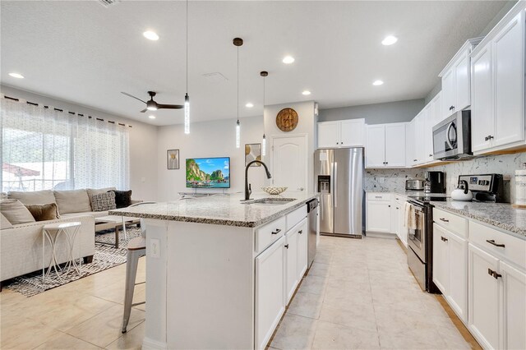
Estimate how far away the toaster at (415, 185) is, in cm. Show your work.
Endpoints: (405, 184), (424, 185)
Physical size ≈ 35.0 cm
Apparent size = √((424 - 405)² + (185 - 184)²) = 19 px
Focal length ≈ 230 px
Distance = focal length × physical size / apparent size = 230 × 35.0 / 19 = 423.7 cm
